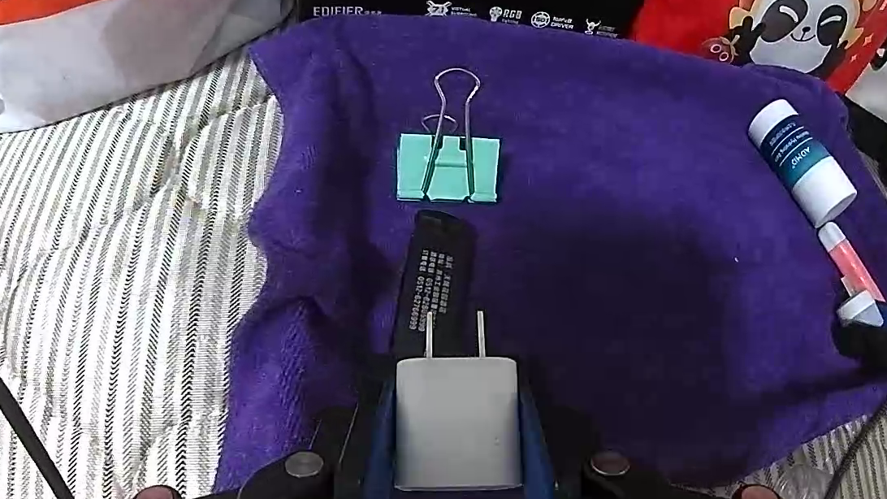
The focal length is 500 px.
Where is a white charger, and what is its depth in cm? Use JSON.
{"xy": [455, 422], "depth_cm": 10.1}
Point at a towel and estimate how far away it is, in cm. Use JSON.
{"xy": [625, 246], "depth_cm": 21.0}
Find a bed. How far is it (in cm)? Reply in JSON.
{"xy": [55, 288], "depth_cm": 16.1}
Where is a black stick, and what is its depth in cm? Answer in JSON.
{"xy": [433, 279], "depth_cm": 17.4}
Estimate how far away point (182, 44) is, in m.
0.21
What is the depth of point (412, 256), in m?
0.18
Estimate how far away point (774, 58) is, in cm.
28.2
